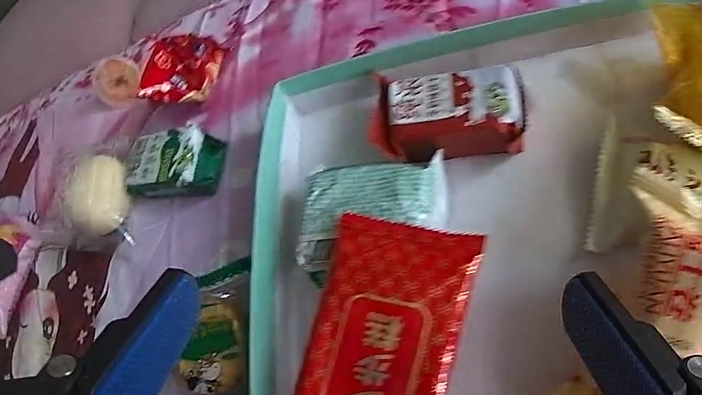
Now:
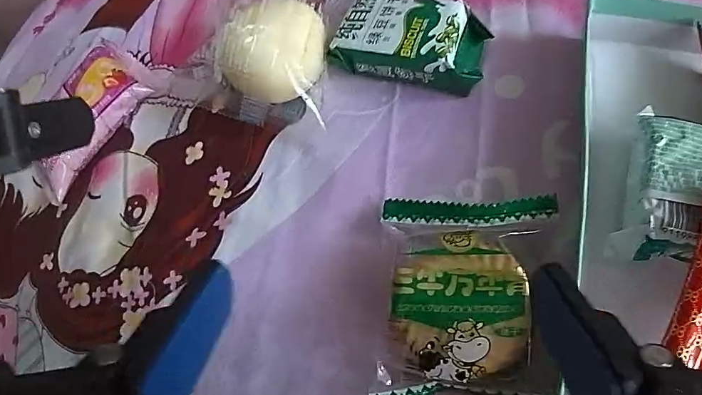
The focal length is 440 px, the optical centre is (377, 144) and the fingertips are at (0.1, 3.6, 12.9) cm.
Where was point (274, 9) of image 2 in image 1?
[84, 170]
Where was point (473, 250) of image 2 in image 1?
[203, 305]
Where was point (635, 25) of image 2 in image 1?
[325, 93]
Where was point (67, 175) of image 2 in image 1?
[4, 315]
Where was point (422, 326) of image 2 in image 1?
[187, 361]
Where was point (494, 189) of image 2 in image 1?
[230, 257]
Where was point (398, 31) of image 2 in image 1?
[157, 163]
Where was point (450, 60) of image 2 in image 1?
[189, 175]
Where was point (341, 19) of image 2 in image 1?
[131, 162]
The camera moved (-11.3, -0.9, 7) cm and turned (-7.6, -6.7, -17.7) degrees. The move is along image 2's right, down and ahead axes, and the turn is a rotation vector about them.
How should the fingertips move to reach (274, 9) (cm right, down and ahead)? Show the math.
In image 1: (84, 170)
Lens distortion: too large to triangulate
Depth by eye: about 20.4 cm
Right of the camera: about -5.1 cm
Down from the camera: about -6.6 cm
From the fingertips = (right, down, depth) - fingertips = (-5.1, -6.6, 20.4) - (0.1, 3.6, 12.9) = (-5.2, -10.2, 7.5) cm
Between the fingers? no
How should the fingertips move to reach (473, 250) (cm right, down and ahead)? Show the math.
In image 1: (203, 305)
Lens distortion: too large to triangulate
Depth by eye: about 14.2 cm
Right of the camera: about 3.2 cm
Down from the camera: about 3.6 cm
From the fingertips = (right, down, depth) - fingertips = (3.2, 3.6, 14.2) - (0.1, 3.6, 12.9) = (3.1, 0.0, 1.3) cm
Between the fingers? maybe
